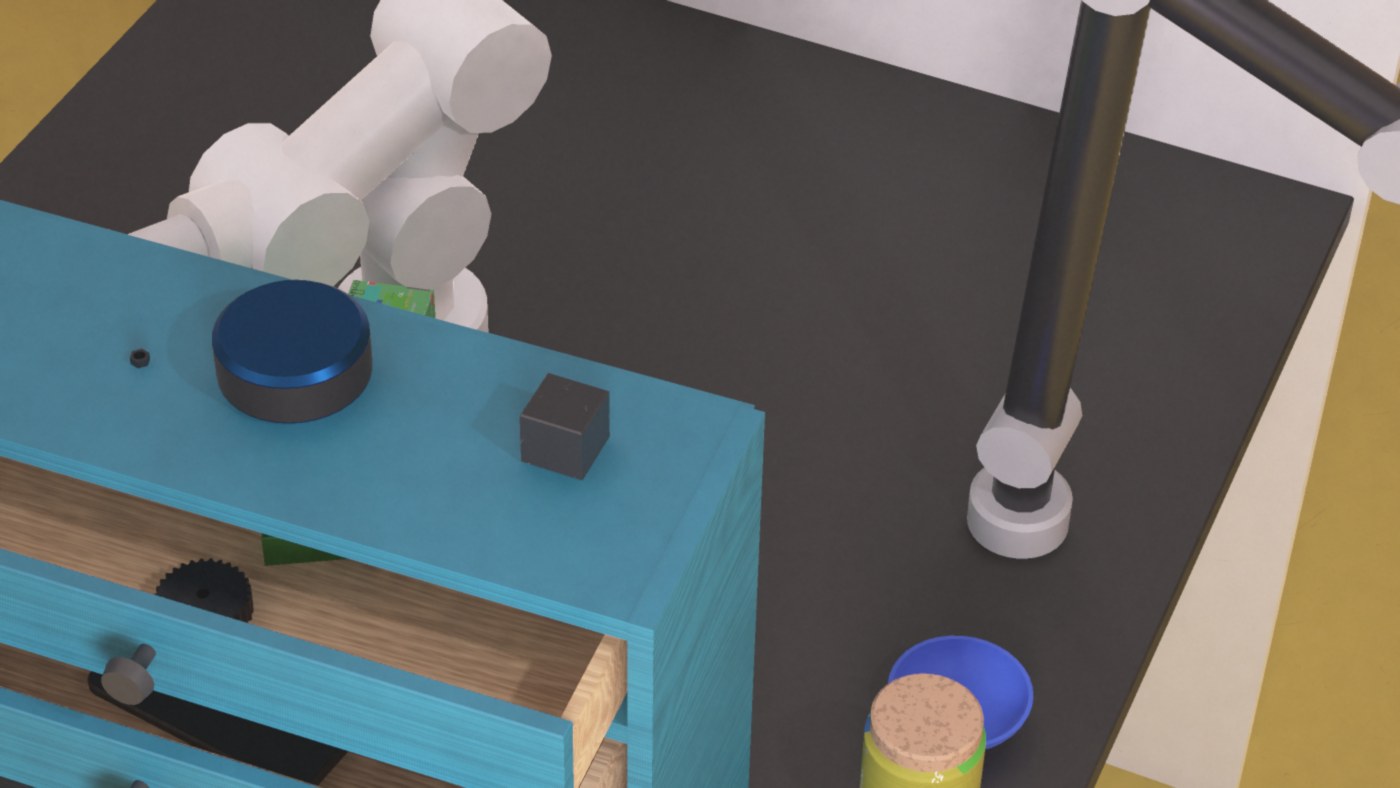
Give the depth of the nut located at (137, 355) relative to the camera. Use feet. 5.5 ft
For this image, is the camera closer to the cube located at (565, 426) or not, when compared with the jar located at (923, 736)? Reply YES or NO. YES
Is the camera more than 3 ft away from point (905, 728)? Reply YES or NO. YES
